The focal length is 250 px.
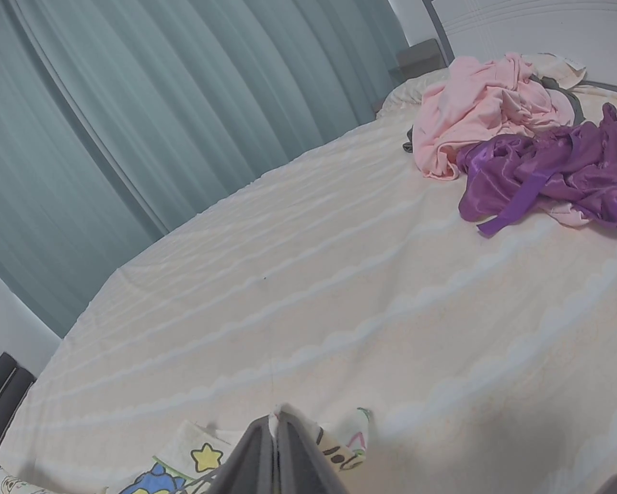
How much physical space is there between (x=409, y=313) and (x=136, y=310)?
52.8 centimetres

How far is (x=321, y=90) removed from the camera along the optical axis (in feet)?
3.96

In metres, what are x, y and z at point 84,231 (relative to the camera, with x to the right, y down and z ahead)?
(-1.389, -0.152, 1.185)

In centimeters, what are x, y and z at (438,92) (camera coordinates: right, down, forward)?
(24.3, -28.5, 40.7)

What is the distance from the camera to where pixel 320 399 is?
149 millimetres

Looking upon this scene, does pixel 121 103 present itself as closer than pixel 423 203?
No

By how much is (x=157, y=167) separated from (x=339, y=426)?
1.44 metres

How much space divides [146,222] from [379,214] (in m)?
1.39

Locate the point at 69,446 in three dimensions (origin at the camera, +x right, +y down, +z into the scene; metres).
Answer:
(-0.320, 0.262, 0.168)

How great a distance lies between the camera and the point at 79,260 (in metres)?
1.24

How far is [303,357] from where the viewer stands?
0.613 feet

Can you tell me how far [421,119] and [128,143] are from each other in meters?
1.35

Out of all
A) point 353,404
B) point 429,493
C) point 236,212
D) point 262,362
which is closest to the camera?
point 429,493

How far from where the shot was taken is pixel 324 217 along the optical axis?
39.8 centimetres

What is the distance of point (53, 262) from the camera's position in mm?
1187

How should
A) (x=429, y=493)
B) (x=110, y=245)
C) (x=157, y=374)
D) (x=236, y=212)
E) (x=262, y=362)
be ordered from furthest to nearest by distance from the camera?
(x=110, y=245) > (x=236, y=212) > (x=157, y=374) > (x=262, y=362) > (x=429, y=493)

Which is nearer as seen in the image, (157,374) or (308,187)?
(157,374)

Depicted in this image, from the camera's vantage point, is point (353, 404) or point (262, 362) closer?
point (353, 404)

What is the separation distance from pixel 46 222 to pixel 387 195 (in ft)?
6.33

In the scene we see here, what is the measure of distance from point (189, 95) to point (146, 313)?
3.777 feet

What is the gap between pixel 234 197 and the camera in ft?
2.96

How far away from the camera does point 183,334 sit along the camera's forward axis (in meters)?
0.29

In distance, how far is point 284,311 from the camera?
24.7 cm
